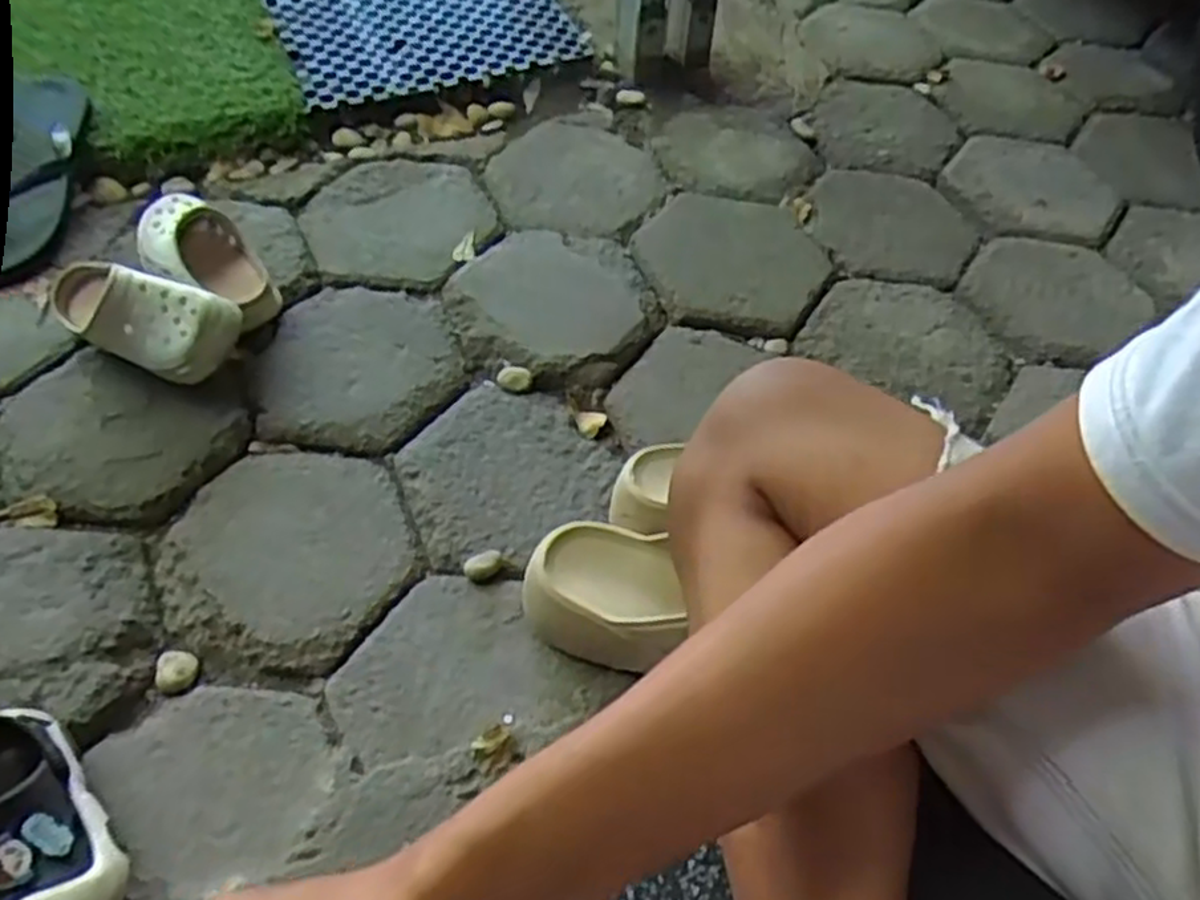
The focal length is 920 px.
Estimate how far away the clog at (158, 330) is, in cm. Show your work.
Edges: (55, 281), (229, 354)
Actual size ≈ 16.6 cm
Apparent size = √((229 - 55)² + (354 - 281)²) = 189 px
Distance = focal length × actual size / apparent size = 920 × 16.6 / 189 = 80.8 cm
